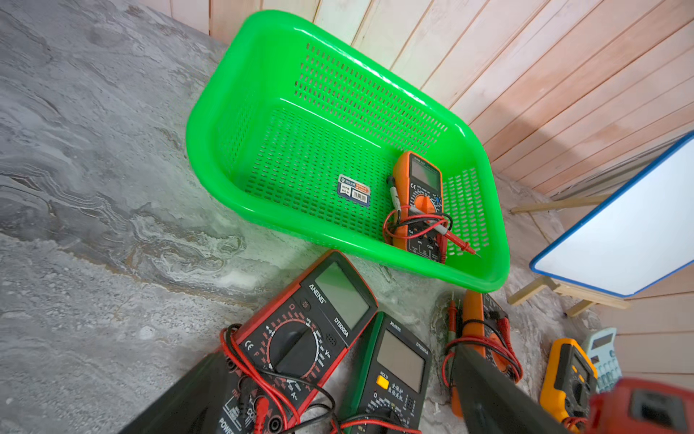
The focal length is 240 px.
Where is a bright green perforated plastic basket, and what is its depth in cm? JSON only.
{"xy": [302, 115], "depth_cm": 36.9}
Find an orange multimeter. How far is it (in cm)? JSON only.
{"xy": [418, 177], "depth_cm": 36.7}
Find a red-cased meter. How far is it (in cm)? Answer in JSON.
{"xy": [297, 338], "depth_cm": 22.1}
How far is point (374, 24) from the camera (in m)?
0.360
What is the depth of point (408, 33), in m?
0.369
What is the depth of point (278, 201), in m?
0.297
